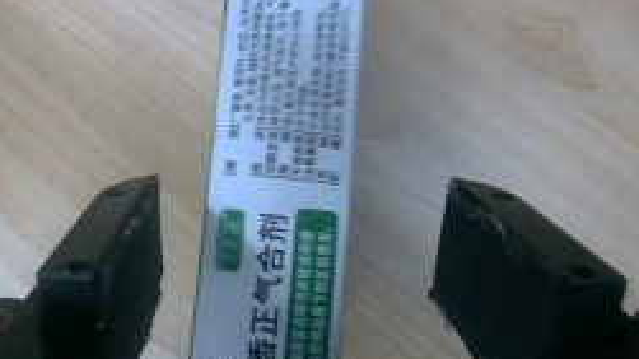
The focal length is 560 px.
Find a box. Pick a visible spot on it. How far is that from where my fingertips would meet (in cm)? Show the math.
Where the fingertips would meet: pixel (289, 225), depth ≈ 11.2 cm
Box: pixel (276, 235), depth ≈ 10.2 cm
Ahead = object depth - fingertip depth = 10.2 - 11.2 = -1.0 cm
Right of the fingertips ≈ -0.3 cm
Down from the fingertips ≈ 0.1 cm
Total distance = √(ahead² + right² + down²) = √((-1.0)² + (-0.3)² + 0.1²) = 1.0 cm
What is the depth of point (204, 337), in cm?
10.0
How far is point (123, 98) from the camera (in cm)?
19.9
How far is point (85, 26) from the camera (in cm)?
20.1
